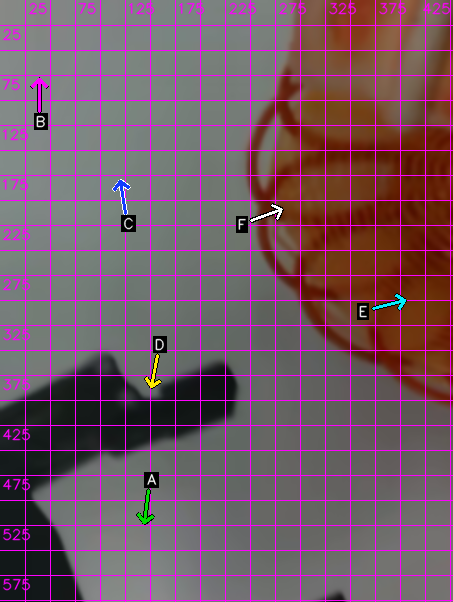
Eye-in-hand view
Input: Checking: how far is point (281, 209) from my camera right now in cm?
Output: 33.0 cm
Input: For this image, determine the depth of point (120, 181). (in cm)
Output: 38.3 cm
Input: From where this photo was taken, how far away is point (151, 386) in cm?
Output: 37.2 cm
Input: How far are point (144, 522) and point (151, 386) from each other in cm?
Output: 4.6 cm
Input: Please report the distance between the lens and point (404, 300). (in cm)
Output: 31.7 cm
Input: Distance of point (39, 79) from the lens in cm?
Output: 40.3 cm
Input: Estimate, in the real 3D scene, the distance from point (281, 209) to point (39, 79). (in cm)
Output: 12.8 cm
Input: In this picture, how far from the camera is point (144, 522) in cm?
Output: 37.2 cm
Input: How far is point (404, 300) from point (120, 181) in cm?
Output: 12.1 cm
